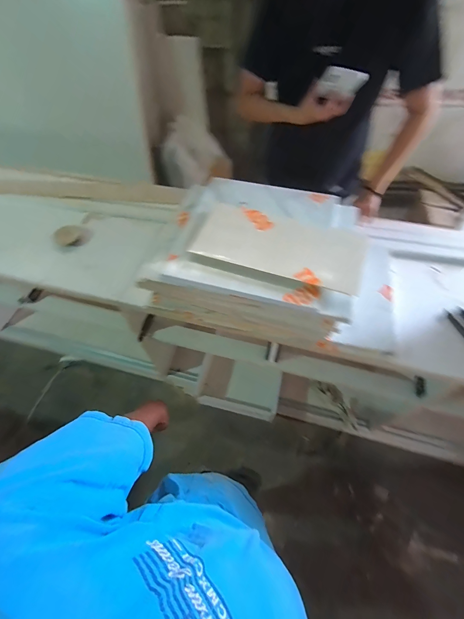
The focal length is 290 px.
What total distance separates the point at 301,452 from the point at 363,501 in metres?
0.305

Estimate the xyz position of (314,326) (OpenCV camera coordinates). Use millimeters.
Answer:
(212, 45, 759)

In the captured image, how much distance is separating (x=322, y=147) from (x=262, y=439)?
128.1cm

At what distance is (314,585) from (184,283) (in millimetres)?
1320

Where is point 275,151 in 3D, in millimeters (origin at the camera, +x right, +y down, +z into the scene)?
(164, -590, 1116)

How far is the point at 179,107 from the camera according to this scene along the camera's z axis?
2045mm

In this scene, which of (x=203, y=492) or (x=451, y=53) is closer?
(x=203, y=492)

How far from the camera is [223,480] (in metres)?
0.601

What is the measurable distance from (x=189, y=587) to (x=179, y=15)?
2.461m

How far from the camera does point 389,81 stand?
91.1 cm

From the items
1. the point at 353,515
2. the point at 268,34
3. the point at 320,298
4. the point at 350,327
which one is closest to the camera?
the point at 320,298

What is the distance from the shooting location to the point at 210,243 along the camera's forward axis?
740 mm

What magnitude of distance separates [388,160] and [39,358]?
75.62 inches

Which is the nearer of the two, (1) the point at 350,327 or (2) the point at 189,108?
(1) the point at 350,327

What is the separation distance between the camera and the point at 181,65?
189.5 centimetres

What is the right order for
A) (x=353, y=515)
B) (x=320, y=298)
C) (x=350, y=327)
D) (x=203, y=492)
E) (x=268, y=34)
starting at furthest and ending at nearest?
(x=353, y=515)
(x=268, y=34)
(x=350, y=327)
(x=320, y=298)
(x=203, y=492)

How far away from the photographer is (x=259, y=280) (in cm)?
69.8

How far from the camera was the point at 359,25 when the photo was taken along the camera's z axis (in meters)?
0.866

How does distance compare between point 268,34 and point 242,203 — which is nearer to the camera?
point 242,203

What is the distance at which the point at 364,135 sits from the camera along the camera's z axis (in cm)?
104.1

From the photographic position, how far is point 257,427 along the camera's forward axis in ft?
4.712

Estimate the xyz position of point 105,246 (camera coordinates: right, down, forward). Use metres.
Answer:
(-0.477, -0.236, 1.109)

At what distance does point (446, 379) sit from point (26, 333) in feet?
6.677
